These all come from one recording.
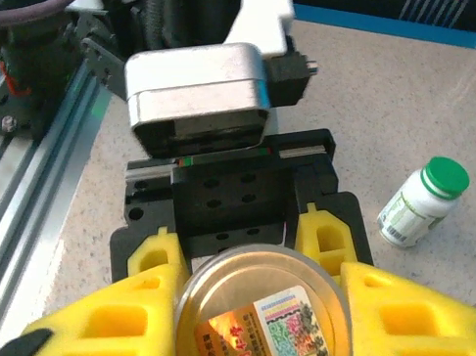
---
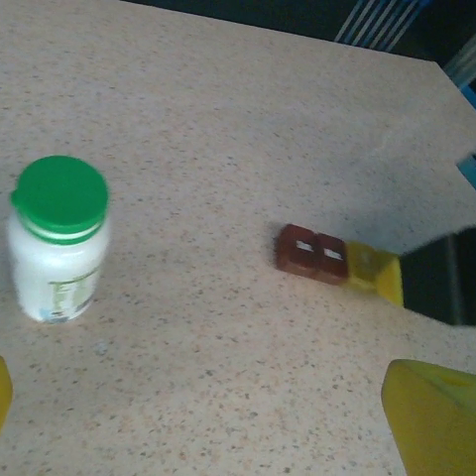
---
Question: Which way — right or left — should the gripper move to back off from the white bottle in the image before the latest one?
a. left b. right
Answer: a

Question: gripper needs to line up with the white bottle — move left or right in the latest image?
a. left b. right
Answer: a

